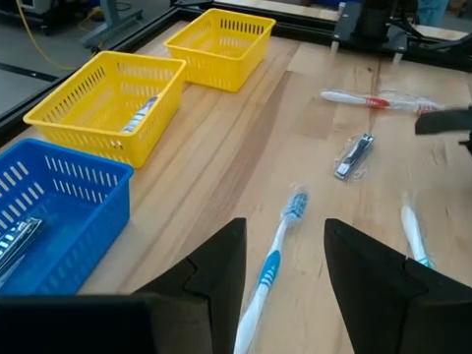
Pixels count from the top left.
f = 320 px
Q: If you number the objects in this photo along a horizontal line so that the blue-and-white toothbrush at (x=274, y=265) gets a larger number than the red-and-white toothbrush at (x=379, y=101), do you start counting from the left or right?
A: Right
Q: Suppose the planner flips the frame vertically. Which side, left or right, holds the red-and-white toothbrush at (x=379, y=101)?
A: Right
Q: If you ran a tape measure from the lens to each object, which of the blue-and-white toothbrush at (x=274, y=265) or the red-and-white toothbrush at (x=379, y=101) would give the smaller reading?
A: The blue-and-white toothbrush
Q: If two balls were rolled at equal speed straight from the camera, one to the red-and-white toothbrush at (x=379, y=101) and one to the blue-and-white toothbrush at (x=274, y=265), which object would be hit later, the red-and-white toothbrush at (x=379, y=101) or the blue-and-white toothbrush at (x=274, y=265)?
A: The red-and-white toothbrush
